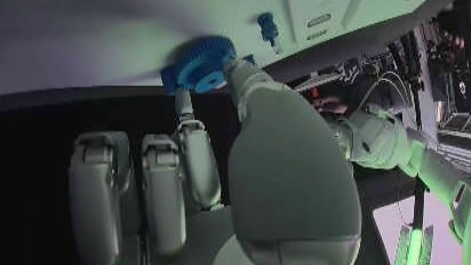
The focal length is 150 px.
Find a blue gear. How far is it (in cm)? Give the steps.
Pixel: (199, 69)
Edge pixels: (170, 94), (232, 42)
Span in pixels = √((232 − 170)² + (94 − 42)²) = 81 px
Actual span ≈ 7.4 cm
Distance from the camera = focal length × actual span ÷ span in pixels = 150 × 7.4 ÷ 81 = 13.7 cm
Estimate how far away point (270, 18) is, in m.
0.11
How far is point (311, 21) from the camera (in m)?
0.12
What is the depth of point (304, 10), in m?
0.10
